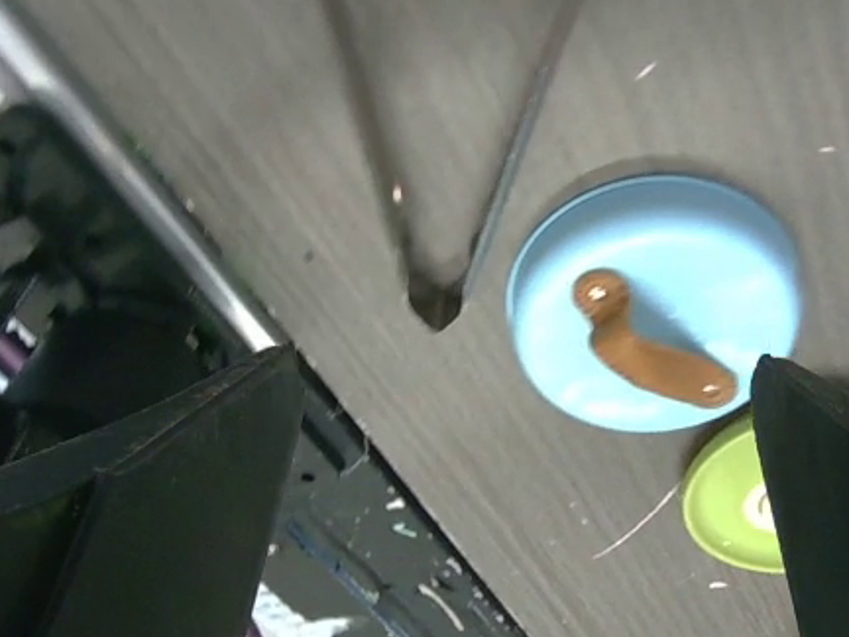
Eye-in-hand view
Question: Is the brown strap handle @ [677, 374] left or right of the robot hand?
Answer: Right

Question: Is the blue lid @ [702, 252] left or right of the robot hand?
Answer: Right

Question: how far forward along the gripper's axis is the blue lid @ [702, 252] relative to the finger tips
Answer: 9.0 cm

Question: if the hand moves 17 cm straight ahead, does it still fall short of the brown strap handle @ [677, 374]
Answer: No

